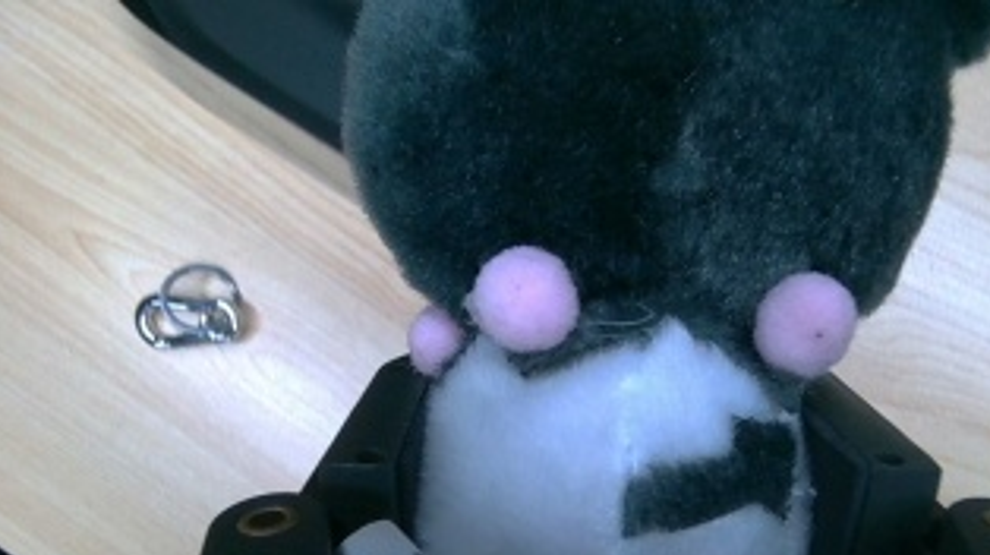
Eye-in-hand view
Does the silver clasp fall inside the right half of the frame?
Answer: no
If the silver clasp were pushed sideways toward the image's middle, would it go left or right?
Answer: right
